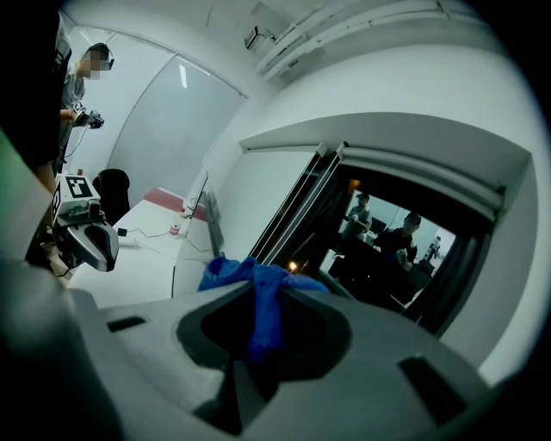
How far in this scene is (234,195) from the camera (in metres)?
1.279

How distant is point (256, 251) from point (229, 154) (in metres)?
1.411

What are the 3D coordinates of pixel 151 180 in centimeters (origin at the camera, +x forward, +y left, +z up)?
(124.9, 147.8, 47.5)

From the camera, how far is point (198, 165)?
4.850 feet

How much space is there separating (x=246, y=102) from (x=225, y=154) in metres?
0.775

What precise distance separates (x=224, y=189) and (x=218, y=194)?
154 mm

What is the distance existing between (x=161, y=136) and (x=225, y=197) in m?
1.129

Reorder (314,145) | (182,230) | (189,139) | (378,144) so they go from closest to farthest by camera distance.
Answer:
(378,144) < (314,145) < (182,230) < (189,139)

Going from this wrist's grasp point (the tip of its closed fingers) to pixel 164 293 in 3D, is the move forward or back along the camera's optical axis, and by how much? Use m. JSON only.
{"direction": "forward", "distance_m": 0.311}

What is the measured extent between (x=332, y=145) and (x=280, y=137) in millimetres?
436

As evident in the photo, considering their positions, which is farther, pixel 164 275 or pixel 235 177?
pixel 235 177

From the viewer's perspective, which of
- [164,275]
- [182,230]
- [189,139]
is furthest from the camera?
[189,139]

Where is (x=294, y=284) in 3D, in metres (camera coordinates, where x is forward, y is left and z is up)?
(0.103, -0.020, -0.056)

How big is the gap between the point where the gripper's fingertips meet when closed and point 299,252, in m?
0.707

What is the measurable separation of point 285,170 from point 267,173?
0.202 metres

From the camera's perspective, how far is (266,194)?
2.840 feet

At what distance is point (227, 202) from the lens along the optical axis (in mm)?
1339

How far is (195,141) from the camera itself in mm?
1342

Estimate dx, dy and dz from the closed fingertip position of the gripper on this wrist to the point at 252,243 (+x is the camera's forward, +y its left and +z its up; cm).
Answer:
(67.2, 9.8, -9.8)

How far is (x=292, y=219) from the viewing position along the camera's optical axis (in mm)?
694

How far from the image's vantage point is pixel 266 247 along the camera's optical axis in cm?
77.1

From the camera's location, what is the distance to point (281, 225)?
753 mm

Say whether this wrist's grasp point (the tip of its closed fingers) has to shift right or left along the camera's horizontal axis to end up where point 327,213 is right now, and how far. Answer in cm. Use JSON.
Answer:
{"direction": "right", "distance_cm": 34.2}

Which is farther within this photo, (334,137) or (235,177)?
(235,177)

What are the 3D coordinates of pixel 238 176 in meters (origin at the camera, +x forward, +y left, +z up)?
(1.415, 0.352, 0.482)

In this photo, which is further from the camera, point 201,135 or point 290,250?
point 201,135

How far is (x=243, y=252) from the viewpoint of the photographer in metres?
0.812
